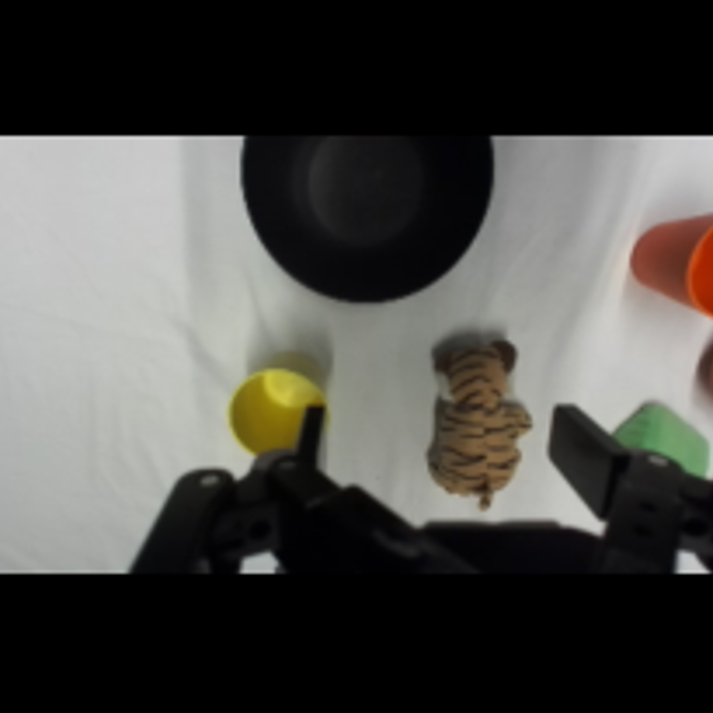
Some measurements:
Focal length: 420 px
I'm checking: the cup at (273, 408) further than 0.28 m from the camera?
Yes

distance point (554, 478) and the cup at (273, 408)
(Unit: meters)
0.300 m

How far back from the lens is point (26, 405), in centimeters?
42.0 cm

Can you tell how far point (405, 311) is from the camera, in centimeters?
38.6 cm

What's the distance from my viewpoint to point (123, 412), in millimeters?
421 mm

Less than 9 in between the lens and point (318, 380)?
No

